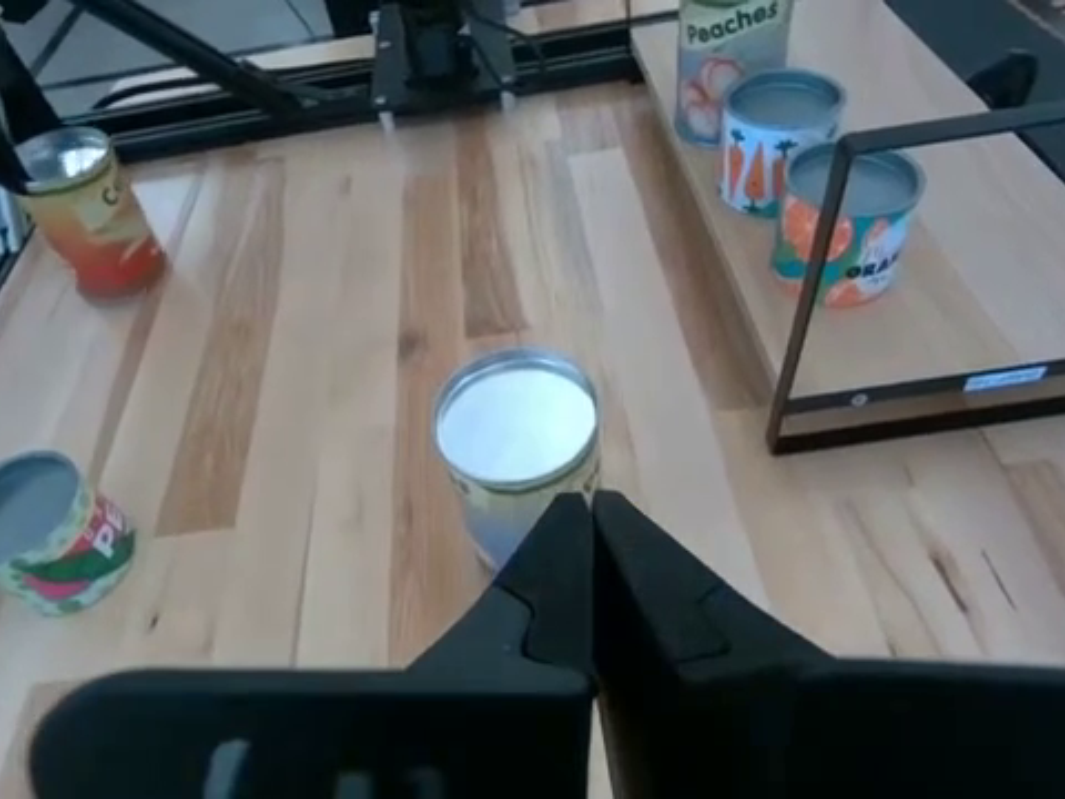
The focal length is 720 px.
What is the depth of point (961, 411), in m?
0.372
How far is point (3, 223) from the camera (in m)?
0.587
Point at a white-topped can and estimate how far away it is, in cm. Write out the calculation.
Pixel: (518, 429)
Edges: (452, 478), (599, 421)
Span in pixels = √((599 − 452)² + (478 − 421)²) = 158 px
Actual span ≈ 6.2 cm
Distance = focal length × actual span / span in pixels = 720 × 6.2 / 158 = 28.3 cm
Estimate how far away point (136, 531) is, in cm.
39.5
